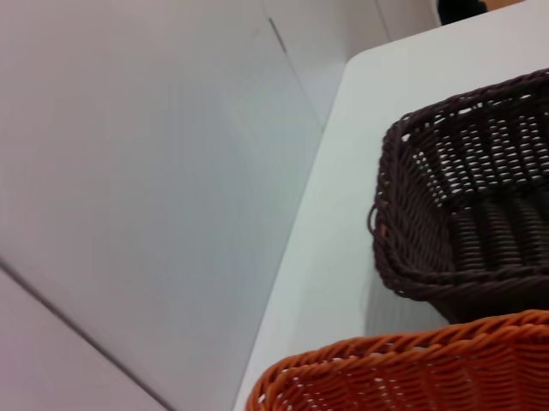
measured depth of the grey wall located at (129, 171): 40.1 cm
the grey wall located at (129, 171) / point (177, 197) distance: 5.6 cm
spatial distance point (21, 175) to point (479, 69): 58.6 cm
measured depth of point (153, 276): 40.6 cm
camera-to-point (247, 234) distance: 53.0 cm
depth excess of point (479, 69) over point (134, 172): 28.6 cm
viewer distance to point (177, 197): 44.5 cm
further back: point (311, 328) or point (21, 175): point (311, 328)
